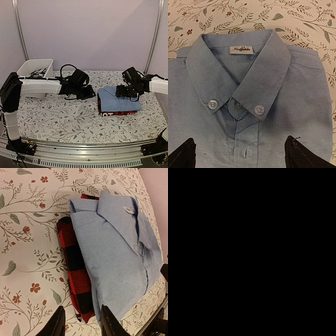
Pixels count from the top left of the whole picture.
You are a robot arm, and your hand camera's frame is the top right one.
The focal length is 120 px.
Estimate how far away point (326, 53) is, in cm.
21.0
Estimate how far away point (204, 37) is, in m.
0.18
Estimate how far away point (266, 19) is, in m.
0.24
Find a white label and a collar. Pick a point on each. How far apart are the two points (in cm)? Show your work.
White label: pixel (242, 49), depth: about 16.5 cm
Collar: pixel (238, 70), depth: about 15.6 cm
Offset in the image plane: about 3.1 cm
Depth offset = 16.5 - 15.6 = 0.9 cm
Total distance = sqrt(offset in the image plane^2 + depth offset^2) = sqrt(3.1^2 + 0.9^2) = 3.2 cm
